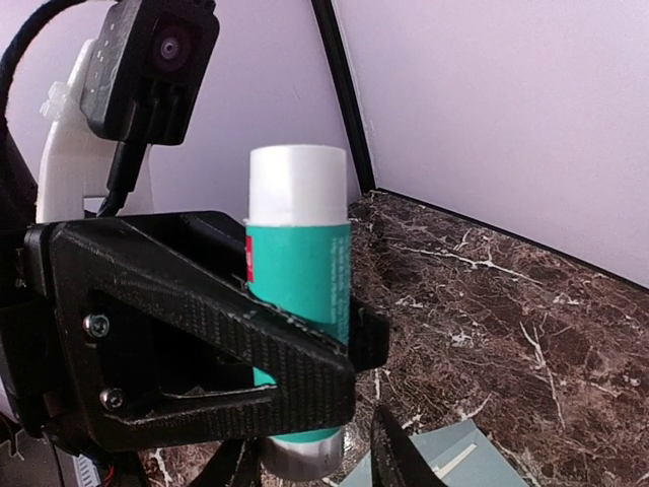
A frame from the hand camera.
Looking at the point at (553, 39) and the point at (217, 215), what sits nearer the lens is the point at (217, 215).
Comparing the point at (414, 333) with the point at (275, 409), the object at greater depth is the point at (414, 333).
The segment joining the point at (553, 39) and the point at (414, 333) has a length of 18.6 inches.
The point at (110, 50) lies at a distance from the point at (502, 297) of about 21.3 inches.
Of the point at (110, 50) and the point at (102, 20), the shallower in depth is the point at (110, 50).
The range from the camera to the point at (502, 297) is 18.6 inches.
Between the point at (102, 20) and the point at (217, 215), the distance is 20.1 inches.
